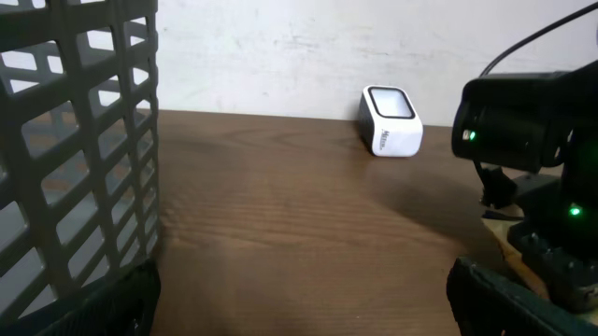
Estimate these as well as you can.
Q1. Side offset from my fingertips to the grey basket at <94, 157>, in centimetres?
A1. 9.9 centimetres left to line up with the grey basket at <94, 157>.

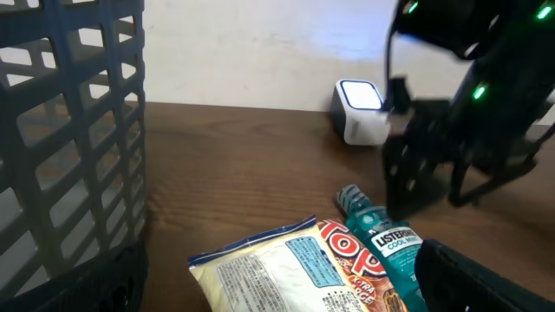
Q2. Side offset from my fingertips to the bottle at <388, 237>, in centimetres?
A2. 10.9 centimetres right to line up with the bottle at <388, 237>.

